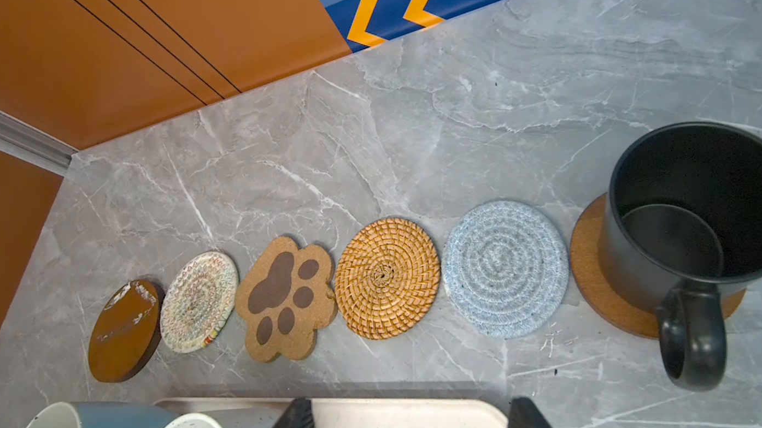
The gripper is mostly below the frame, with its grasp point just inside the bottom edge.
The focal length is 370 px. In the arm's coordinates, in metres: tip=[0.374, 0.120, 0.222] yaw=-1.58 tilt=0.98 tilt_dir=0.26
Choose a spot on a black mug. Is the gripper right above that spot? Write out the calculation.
Black mug: at (700, 219)
Spot straight below the gripper: (519, 405)
Error right in the picture ≈ 0.140 m
Error up in the picture ≈ 0.106 m
Picture right, in the arm's axes = (cos(yaw), sin(yaw)) = (cos(-1.58), sin(-1.58)) = (-0.009, -1.000)
Picture up, in the arm's axes = (-sin(yaw), cos(yaw)) = (1.000, -0.009)
Move = error right · picture right + error up · picture up = 0.140 · (-0.009, -1.000) + 0.106 · (1.000, -0.009) = (0.105, -0.141) m
Target = tip + move = (0.374, 0.120) + (0.105, -0.141) = (0.479, -0.021) m
Length of the move = √(0.105² + (-0.141)²) = 0.176 m
Lined up (within 0.02 m)? 0.176 ≥ 0.02, so no
